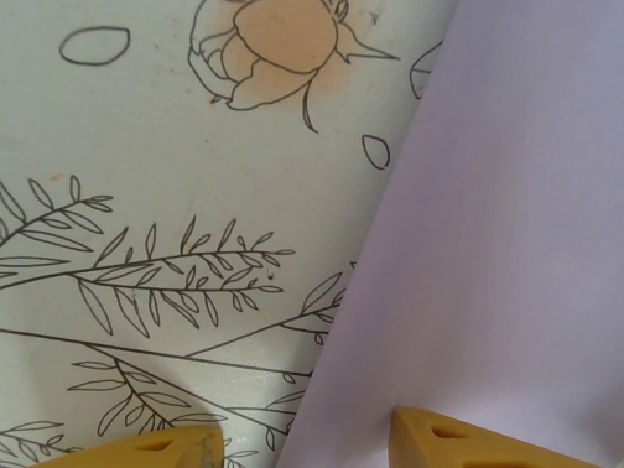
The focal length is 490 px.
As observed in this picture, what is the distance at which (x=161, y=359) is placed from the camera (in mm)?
78

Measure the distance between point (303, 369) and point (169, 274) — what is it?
30 millimetres

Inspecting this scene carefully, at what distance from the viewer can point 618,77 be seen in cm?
7.8

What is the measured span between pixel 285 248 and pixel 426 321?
3.1cm

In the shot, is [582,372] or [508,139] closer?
[508,139]

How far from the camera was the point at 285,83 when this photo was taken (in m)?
0.066

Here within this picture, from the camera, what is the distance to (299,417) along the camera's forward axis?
9.0 cm

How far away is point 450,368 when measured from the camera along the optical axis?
0.310 ft

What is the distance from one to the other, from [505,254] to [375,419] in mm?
40

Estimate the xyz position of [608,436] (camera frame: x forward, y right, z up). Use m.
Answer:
(0.118, 0.071, -0.049)

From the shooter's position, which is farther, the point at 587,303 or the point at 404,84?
the point at 587,303

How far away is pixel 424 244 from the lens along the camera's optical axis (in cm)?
8.2

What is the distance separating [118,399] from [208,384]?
0.015 metres

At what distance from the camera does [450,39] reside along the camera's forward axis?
6.9 centimetres

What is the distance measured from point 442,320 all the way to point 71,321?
0.063 metres

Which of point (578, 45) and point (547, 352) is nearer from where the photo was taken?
point (578, 45)

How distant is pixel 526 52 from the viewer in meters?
0.072

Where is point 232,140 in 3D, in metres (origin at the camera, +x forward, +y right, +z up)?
(0.067, -0.011, 0.013)

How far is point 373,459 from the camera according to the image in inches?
3.94

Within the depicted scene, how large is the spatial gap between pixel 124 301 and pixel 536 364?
0.267ft

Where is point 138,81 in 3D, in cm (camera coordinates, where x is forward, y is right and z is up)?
(6.1, -2.2, 1.9)
